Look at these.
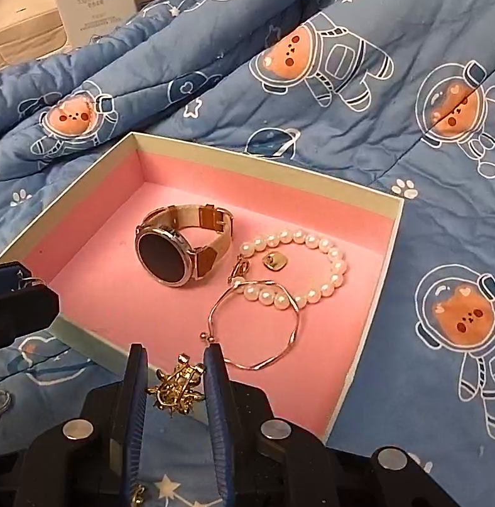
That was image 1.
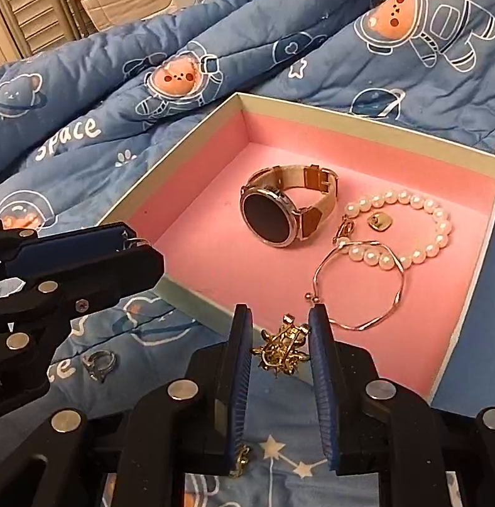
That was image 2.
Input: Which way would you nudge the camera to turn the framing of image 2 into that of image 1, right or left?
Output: right
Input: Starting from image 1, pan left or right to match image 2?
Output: left
